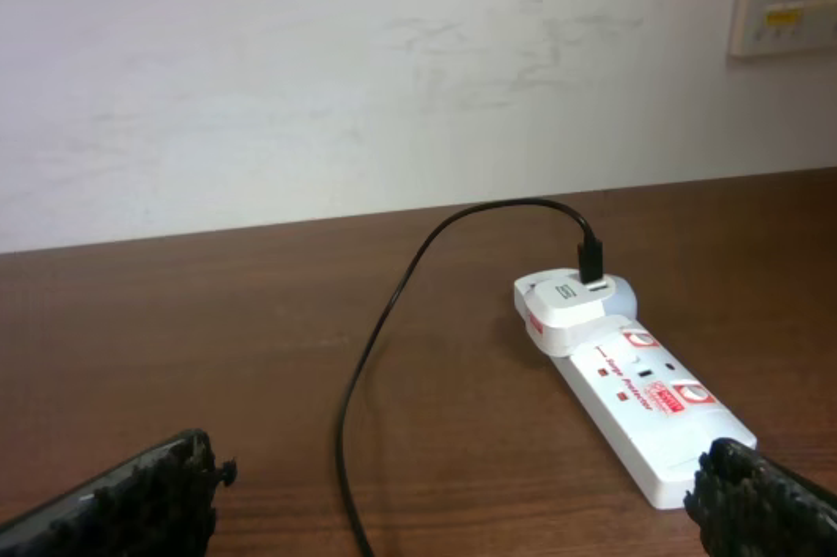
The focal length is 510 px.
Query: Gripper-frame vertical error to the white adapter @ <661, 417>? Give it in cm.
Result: The up/down offset of the white adapter @ <661, 417> from the tool axis, in the gripper's own frame, is 11.7 cm down.
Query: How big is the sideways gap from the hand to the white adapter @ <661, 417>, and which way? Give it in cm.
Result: 10.8 cm right to line up with the white adapter @ <661, 417>.
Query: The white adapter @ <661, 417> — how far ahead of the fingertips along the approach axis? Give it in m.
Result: About 0.150 m along the axis.
